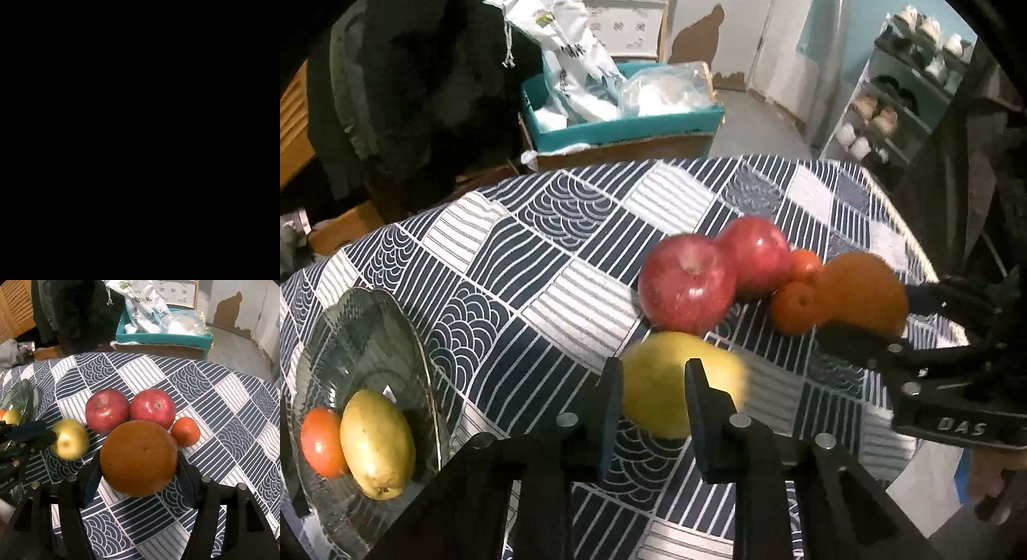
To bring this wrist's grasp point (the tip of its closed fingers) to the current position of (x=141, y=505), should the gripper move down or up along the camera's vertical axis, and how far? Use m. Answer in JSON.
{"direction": "down", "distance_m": 0.091}

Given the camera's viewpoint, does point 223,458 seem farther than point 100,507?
Yes

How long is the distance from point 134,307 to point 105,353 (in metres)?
0.273

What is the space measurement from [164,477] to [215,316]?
5.540ft

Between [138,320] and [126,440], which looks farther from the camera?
[138,320]

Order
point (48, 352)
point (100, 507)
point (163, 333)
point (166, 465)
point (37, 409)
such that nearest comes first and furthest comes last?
point (166, 465) < point (100, 507) < point (37, 409) < point (163, 333) < point (48, 352)

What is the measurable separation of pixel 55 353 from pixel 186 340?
0.814 m

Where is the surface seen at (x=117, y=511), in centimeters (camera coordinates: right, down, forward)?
(-3.3, 13.5, 16.0)

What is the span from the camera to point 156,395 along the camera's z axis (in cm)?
18.2

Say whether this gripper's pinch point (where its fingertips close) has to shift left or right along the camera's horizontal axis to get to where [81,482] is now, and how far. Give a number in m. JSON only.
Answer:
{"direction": "left", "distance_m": 0.036}

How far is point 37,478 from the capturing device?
170 mm

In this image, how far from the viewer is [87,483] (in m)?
0.070

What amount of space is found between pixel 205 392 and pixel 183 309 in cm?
56.0

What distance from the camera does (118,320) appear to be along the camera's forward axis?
465 mm

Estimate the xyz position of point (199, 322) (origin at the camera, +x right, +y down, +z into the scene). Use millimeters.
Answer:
(202, -329, 325)

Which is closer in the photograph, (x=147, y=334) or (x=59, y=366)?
(x=59, y=366)

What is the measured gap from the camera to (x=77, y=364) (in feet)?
0.913

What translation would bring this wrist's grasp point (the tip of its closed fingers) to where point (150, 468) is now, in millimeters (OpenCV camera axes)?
(7, -4, -47)

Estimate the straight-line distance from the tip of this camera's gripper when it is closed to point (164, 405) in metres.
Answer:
0.084

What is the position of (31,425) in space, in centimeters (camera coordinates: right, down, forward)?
(-14.0, 0.7, 12.8)

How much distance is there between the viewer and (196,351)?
1.340 feet

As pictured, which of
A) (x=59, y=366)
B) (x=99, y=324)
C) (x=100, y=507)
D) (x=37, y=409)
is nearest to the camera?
(x=100, y=507)

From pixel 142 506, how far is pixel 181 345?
1.543ft

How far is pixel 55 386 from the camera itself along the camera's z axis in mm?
260

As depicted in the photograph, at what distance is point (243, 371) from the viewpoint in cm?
75.5

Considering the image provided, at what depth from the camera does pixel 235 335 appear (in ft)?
3.311

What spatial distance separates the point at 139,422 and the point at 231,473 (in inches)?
7.85
